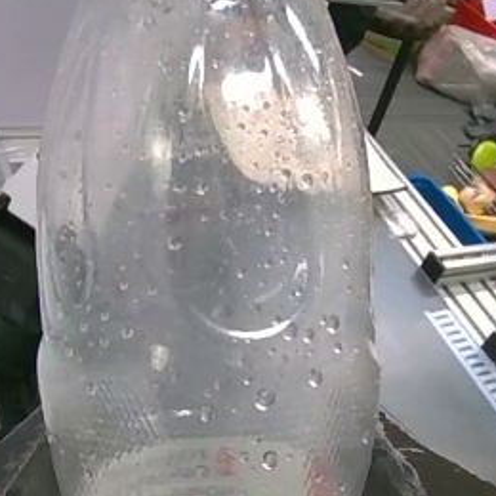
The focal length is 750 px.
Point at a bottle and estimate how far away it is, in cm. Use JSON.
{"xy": [208, 371], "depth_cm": 9.8}
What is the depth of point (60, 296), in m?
0.107
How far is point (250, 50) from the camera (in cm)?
10.2
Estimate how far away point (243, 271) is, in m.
0.099
